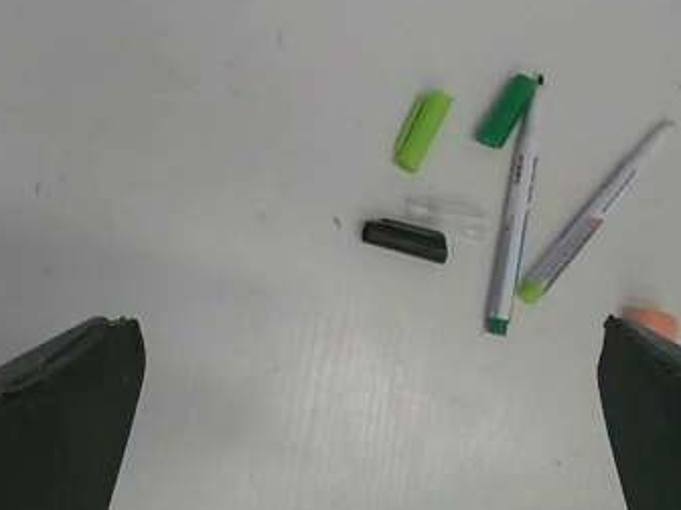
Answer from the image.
From the camera's view, is it false that the dark green cap at pixel (495, 130) is to the left of the gripper? Answer in JSON.
Answer: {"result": "yes"}
Compared with the spot now at the image centre, does the dark green cap at pixel (495, 130) slip out of the picture later or earlier when the camera turns right? Answer in JSON.
Answer: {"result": "later"}
